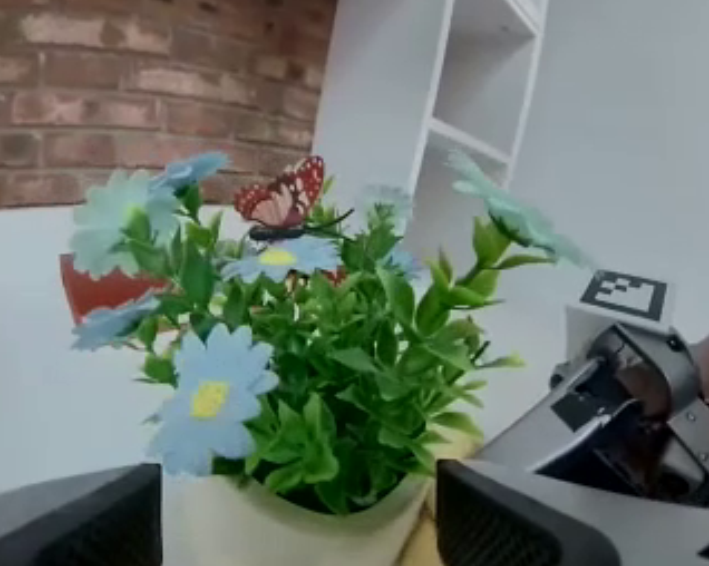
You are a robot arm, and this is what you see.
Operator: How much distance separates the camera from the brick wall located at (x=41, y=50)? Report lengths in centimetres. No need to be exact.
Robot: 30 centimetres.
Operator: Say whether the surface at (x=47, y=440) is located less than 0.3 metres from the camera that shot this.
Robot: Yes.
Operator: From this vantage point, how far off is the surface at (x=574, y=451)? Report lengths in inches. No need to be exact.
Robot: 6 inches.
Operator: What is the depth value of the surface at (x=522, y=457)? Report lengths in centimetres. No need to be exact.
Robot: 15 centimetres.
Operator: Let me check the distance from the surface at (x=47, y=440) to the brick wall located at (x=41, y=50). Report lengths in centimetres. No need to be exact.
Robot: 52 centimetres.
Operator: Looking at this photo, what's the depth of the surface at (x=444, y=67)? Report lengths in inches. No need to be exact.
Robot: 26 inches.
